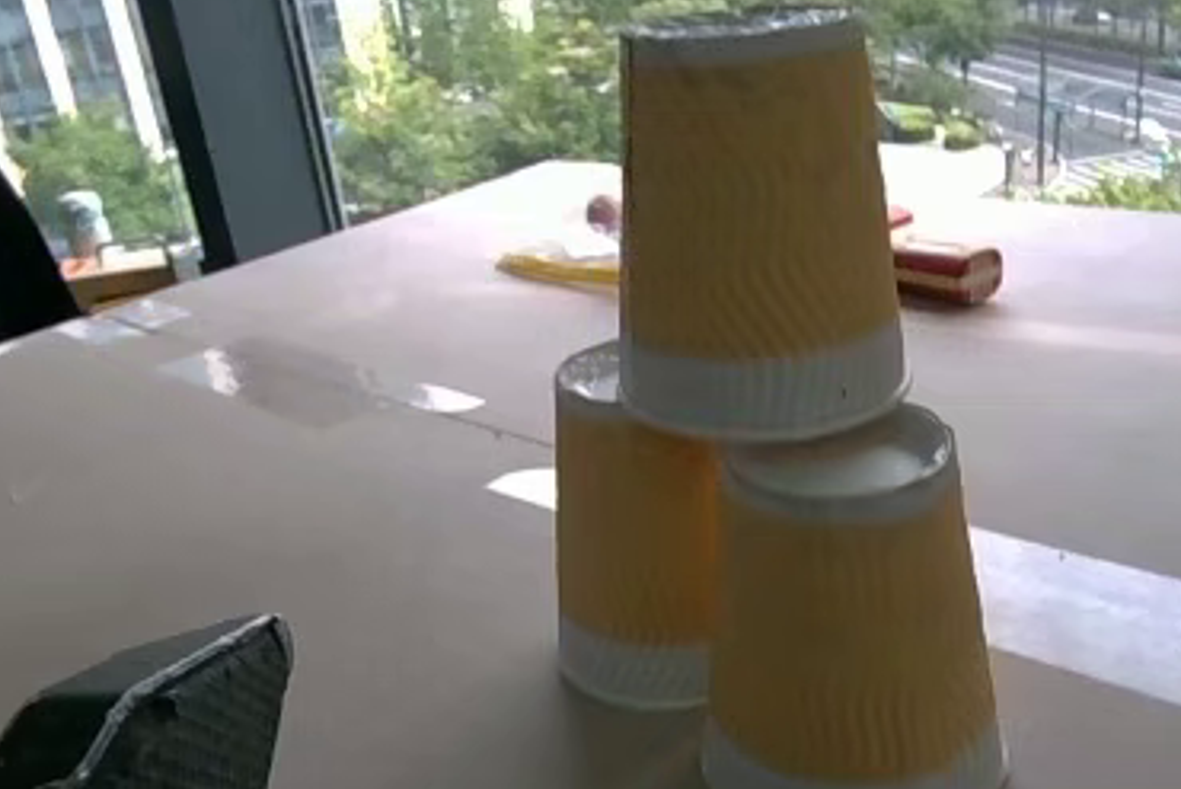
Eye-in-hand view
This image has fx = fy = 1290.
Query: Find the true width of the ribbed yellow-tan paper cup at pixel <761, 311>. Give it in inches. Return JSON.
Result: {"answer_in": 2.1}
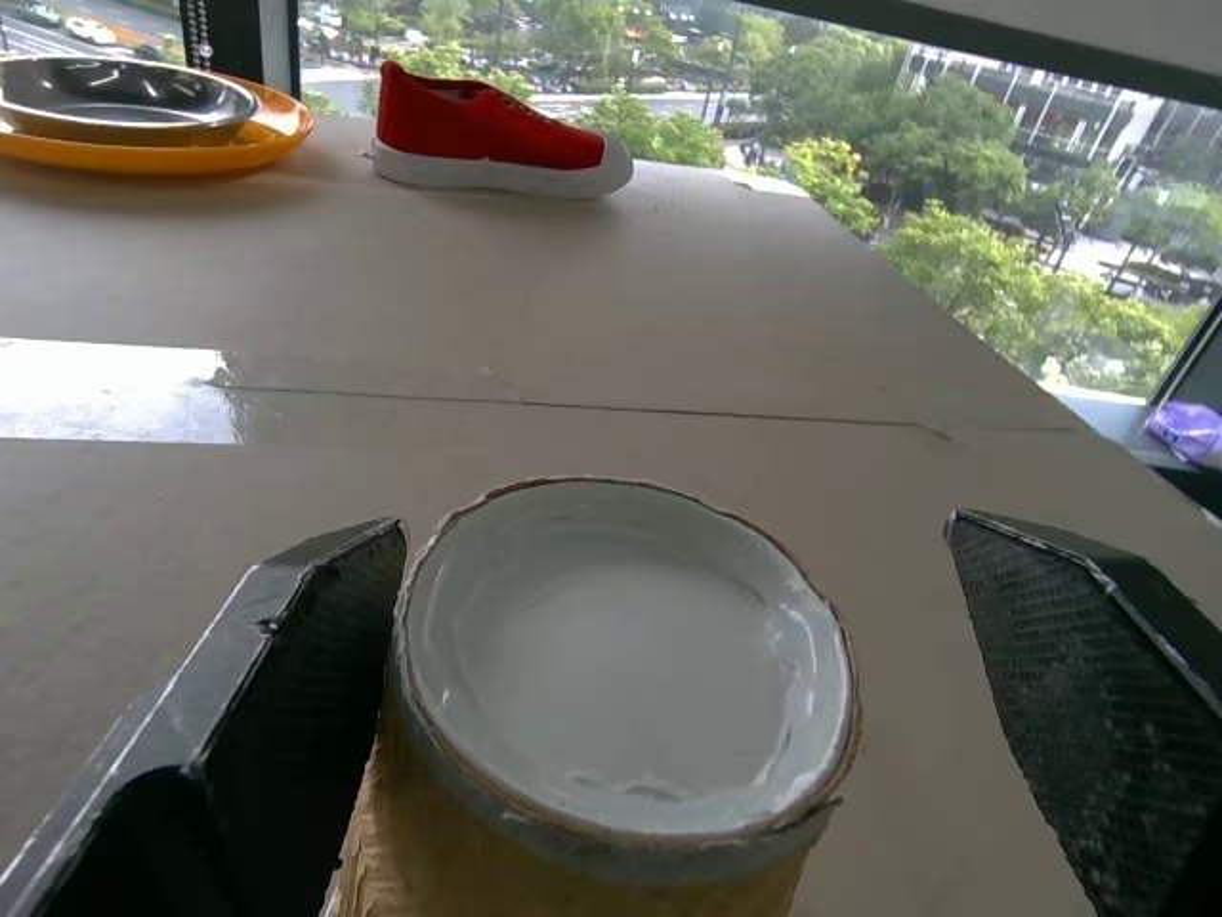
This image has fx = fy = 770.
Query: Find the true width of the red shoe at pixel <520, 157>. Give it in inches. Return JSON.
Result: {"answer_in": 2.4}
